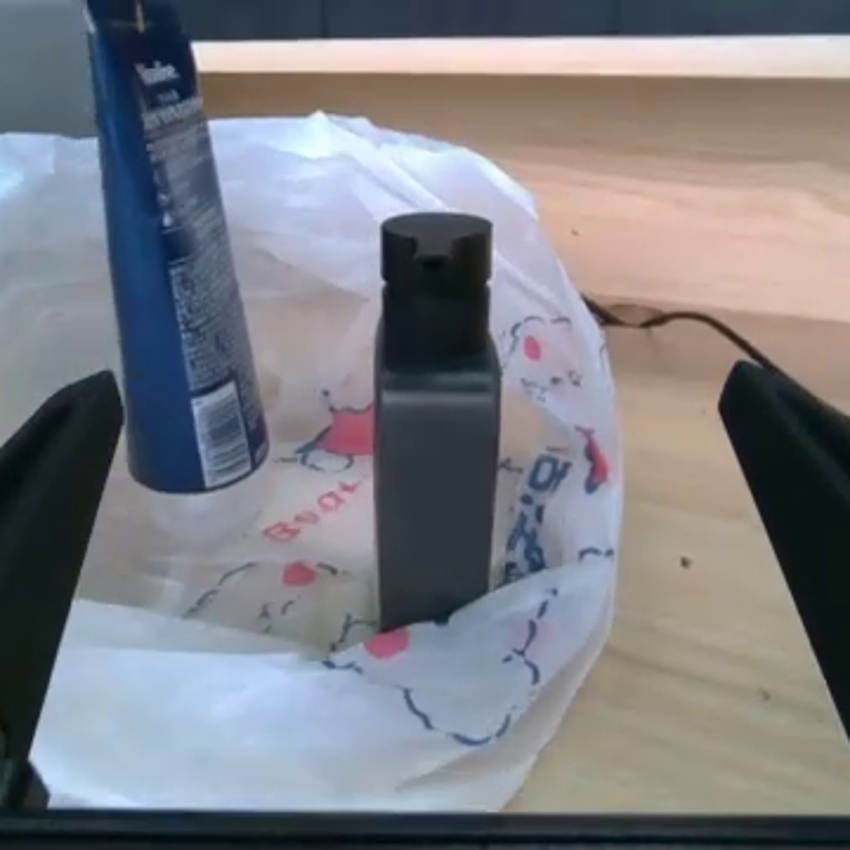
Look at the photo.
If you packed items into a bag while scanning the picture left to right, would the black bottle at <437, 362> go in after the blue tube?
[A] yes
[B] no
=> A
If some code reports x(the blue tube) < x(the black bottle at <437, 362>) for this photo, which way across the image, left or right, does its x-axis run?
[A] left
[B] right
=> B
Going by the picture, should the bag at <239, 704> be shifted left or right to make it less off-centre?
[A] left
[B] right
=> B
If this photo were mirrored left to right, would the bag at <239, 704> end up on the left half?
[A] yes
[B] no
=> B
